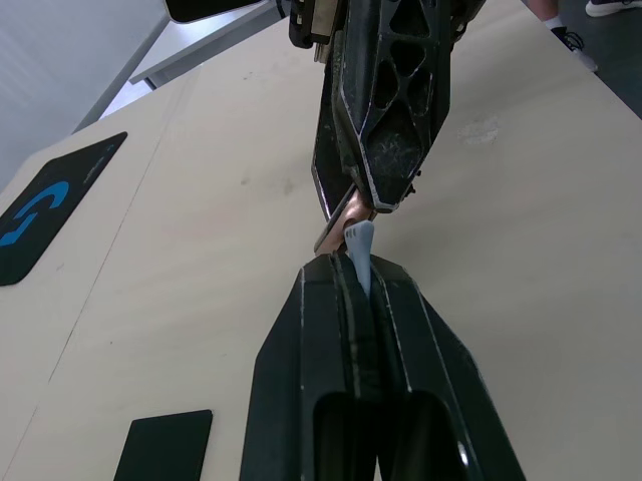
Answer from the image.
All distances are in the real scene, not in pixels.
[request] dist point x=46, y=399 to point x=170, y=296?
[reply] 0.110 metres.
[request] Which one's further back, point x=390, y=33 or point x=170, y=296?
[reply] Point x=170, y=296.
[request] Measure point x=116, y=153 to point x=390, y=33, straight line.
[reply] 0.526 metres.
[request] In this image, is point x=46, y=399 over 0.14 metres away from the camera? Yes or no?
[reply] Yes.
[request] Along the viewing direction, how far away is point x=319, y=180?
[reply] 0.134 metres.
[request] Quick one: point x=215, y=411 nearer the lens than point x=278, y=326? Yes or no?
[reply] No.
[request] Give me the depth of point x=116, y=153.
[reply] 0.525 metres.
